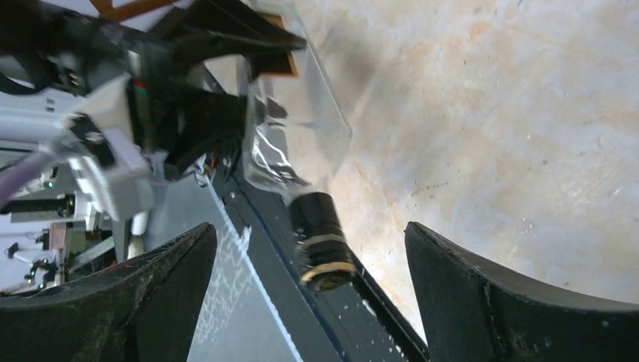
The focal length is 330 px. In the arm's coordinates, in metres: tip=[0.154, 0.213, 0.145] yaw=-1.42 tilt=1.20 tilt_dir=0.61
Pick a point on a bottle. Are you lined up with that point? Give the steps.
Bottle: at (298, 133)
Spot straight below the gripper: (450, 226)
Gap right in the picture ~ -0.039 m
Gap up in the picture ~ 0.056 m
Picture right, in the arm's axes = (cos(yaw), sin(yaw)) = (cos(-1.42), sin(-1.42)) = (0.150, -0.989)
Picture up, in the arm's axes = (-sin(yaw), cos(yaw)) = (0.989, 0.150)
Move = gap right * picture right + gap up * picture up = -0.039 * (0.150, -0.989) + 0.056 * (0.989, 0.150) = (0.050, 0.047) m
Goal = tip + move = (0.154, 0.213) + (0.050, 0.047) = (0.204, 0.260) m
Length of the move = sqrt(0.050**2 + 0.047**2) = 0.069 m
Lined up (within 0.02 m)? 0.069 >= 0.02, so no
